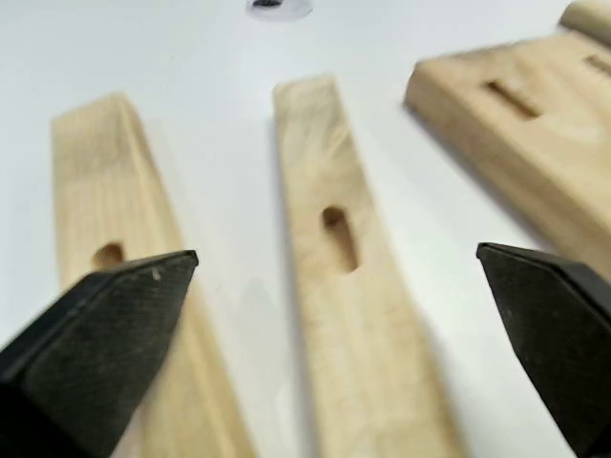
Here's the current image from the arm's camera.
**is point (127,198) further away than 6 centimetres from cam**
Yes.

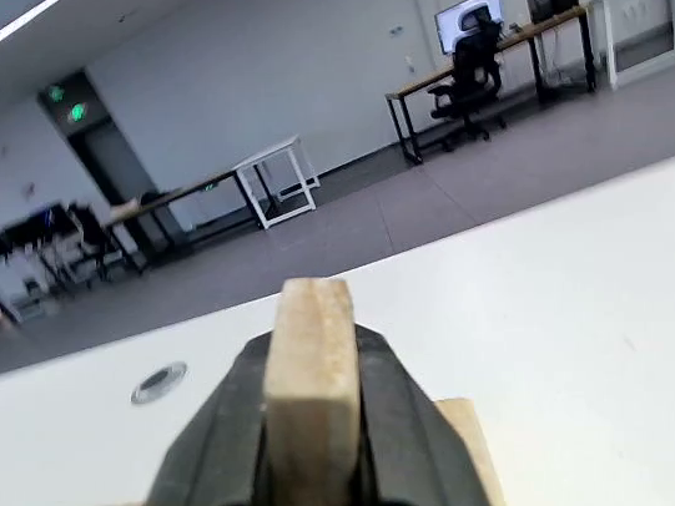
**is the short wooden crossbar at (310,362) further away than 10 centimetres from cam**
No.

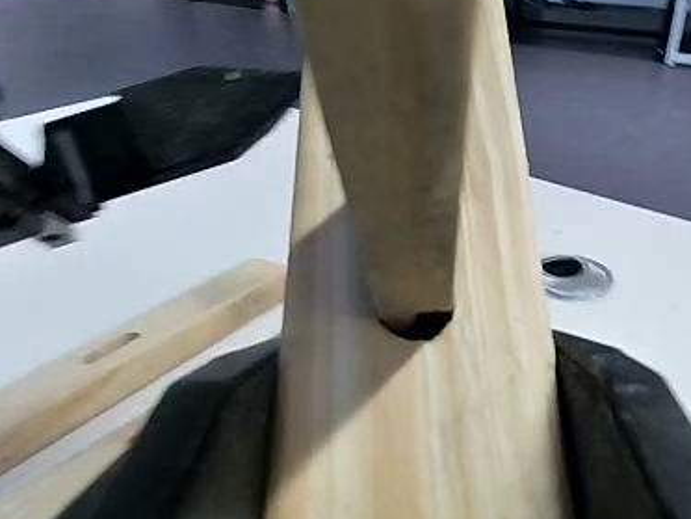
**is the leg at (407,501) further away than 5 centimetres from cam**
Yes.

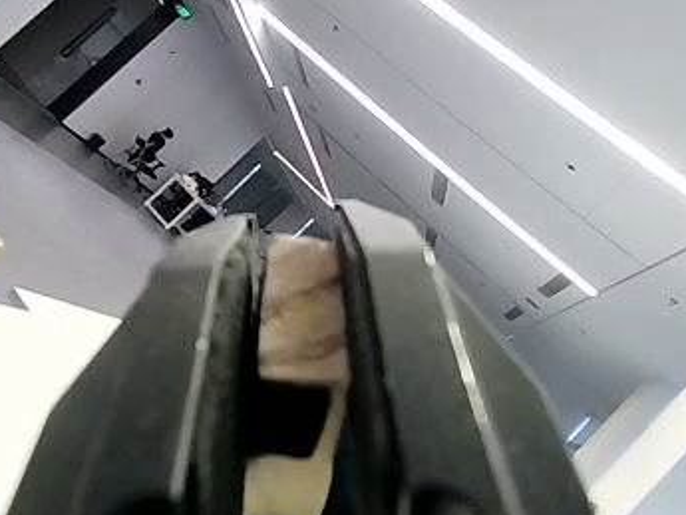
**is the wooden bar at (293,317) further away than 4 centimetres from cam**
Yes.

